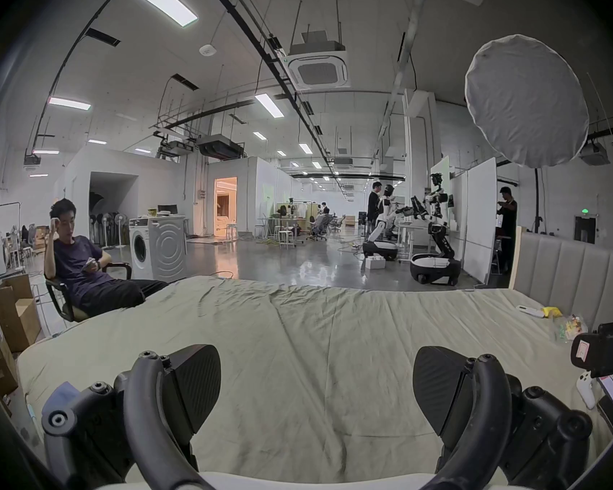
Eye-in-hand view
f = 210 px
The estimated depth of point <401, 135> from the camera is 6.02 metres.
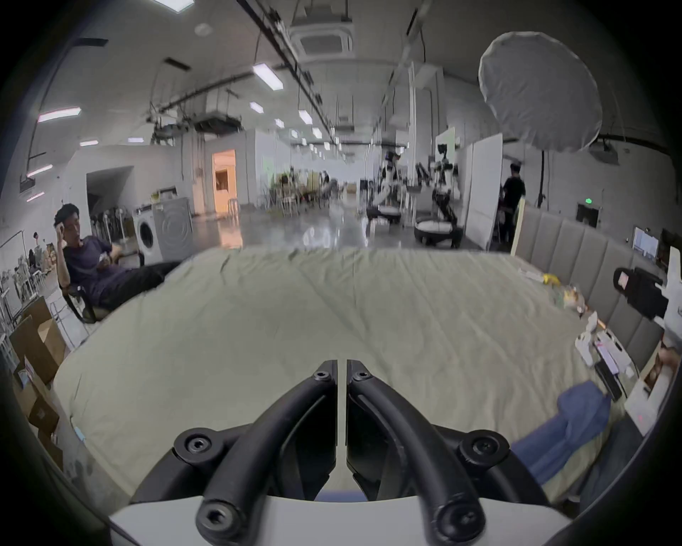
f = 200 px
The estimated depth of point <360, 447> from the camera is 0.07 metres.
